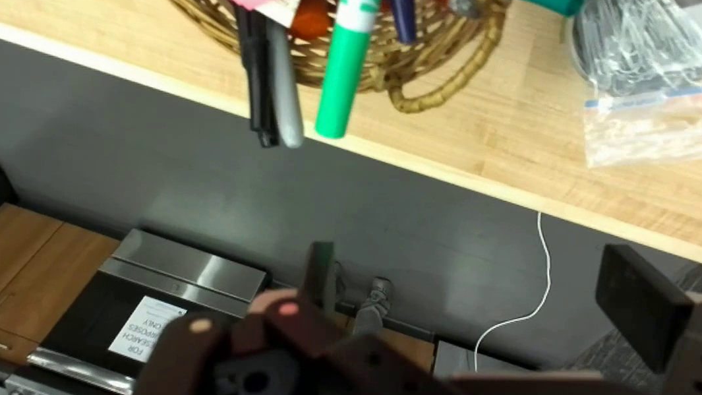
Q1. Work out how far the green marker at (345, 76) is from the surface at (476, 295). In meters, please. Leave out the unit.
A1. 2.124

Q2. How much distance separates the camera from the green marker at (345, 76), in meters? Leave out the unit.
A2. 0.183

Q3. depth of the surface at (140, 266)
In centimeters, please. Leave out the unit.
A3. 238.8

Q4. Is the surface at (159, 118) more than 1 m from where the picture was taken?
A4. yes

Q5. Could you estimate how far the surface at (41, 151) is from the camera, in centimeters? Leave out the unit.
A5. 229.1

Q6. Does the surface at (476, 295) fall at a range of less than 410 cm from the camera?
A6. yes

